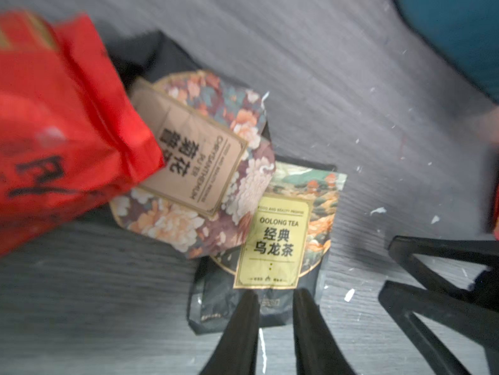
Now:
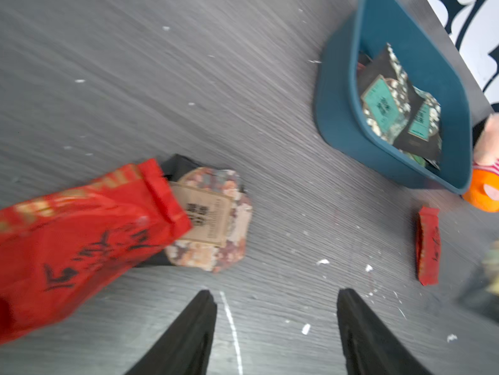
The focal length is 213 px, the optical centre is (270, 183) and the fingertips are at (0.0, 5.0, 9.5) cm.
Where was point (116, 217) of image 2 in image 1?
out of view
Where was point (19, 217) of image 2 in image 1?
out of view
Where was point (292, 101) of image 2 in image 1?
out of view
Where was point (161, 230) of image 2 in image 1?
[96, 163]
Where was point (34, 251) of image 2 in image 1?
out of view
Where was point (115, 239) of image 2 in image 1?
out of view
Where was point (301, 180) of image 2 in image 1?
[358, 83]
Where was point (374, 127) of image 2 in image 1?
out of view
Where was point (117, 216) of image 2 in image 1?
out of view
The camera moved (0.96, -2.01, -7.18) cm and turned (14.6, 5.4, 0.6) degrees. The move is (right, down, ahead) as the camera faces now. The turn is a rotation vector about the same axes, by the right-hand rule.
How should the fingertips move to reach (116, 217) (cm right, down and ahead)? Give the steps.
Same point in image 1: out of view, so can't triangulate
Estimated depth ≈ 12.2 cm
Right of the camera ≈ -8.9 cm
Down from the camera ≈ 1.8 cm
Offset = (right, down, depth) − fingertips = (-8.9, 1.8, 12.2) − (0.0, 5.0, 9.5) = (-8.9, -3.2, 2.7) cm
Between the fingers? no
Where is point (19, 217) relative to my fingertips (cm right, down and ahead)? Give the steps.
Same point in image 1: out of view, so can't triangulate
Estimated depth ≈ 10.2 cm
Right of the camera = (x − centre x) × depth ÷ focal length = (19 − 270) × 10.2 ÷ 213 = -12.0 cm
Down from the camera = (y − centre y) × depth ÷ focal length = (217 − 183) × 10.2 ÷ 213 = 1.6 cm
Offset = (right, down, depth) − fingertips = (-12.0, 1.6, 10.2) − (0.0, 5.0, 9.5) = (-12.0, -3.4, 0.7) cm
Between the fingers? no
